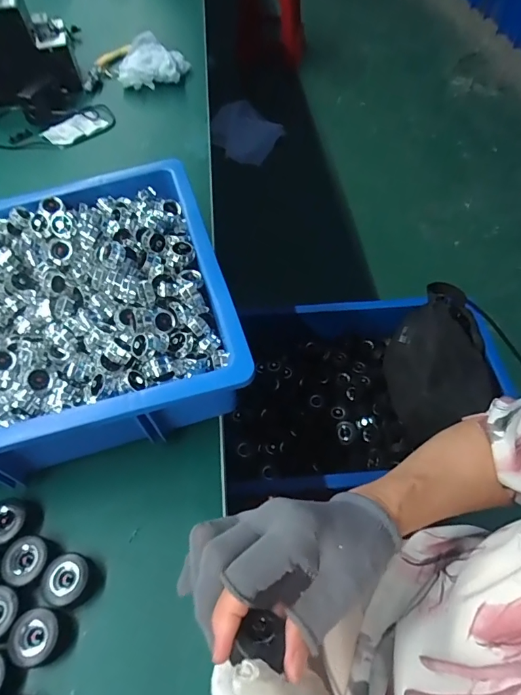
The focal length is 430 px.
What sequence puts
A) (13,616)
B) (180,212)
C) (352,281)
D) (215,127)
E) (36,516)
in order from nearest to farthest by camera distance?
(13,616), (36,516), (180,212), (352,281), (215,127)

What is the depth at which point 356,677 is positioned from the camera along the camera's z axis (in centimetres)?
39.1

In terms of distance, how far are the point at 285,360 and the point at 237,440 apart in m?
0.16

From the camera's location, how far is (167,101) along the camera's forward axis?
76.9 cm

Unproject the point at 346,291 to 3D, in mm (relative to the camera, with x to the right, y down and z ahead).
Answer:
(298, -193, 1498)

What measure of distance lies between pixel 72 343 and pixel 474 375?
0.52m

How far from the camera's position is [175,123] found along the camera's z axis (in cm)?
72.5

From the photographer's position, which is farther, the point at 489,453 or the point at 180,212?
the point at 180,212

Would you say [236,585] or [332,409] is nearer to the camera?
[236,585]

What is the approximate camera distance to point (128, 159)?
27.37 inches

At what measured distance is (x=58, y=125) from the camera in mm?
729

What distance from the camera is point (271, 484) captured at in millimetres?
558

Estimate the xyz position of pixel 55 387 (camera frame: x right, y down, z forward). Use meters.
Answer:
(-0.175, 0.034, 0.370)

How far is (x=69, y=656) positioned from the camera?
322 mm

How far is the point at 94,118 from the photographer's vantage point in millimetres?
738

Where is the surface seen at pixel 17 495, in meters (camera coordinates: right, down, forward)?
(-0.216, 0.132, 0.386)

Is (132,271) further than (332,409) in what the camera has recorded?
No

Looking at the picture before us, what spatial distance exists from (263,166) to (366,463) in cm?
96.6

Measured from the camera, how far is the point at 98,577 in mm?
352

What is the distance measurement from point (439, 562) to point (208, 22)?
2.34 metres

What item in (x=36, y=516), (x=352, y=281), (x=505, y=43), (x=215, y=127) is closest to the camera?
(x=36, y=516)

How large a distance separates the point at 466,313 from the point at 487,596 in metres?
0.53

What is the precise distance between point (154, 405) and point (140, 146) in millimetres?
536
